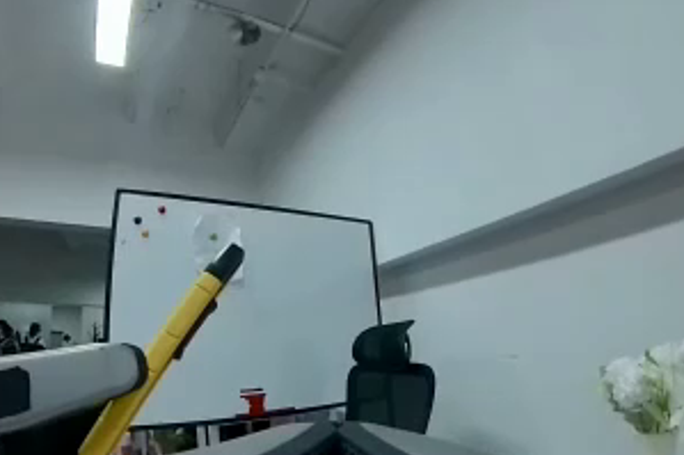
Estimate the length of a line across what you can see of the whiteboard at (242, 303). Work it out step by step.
True size ~ 86.2 cm
Edge pixels: (232, 416), (251, 207)
Size in the image = sqrt((251 - 232)**2 + (416 - 207)**2) = 210 px
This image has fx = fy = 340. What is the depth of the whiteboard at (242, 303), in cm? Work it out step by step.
Depth = focal length * true size / size in the image = 340 * 86.2 / 210 = 139.6 cm
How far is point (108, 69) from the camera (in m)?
2.41
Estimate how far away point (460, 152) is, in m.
1.34
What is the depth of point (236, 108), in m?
2.88
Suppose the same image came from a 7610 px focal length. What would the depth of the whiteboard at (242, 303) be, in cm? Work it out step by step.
Depth = focal length * true size / size in the image = 7610 * 86.2 / 210 = 3123.7 cm
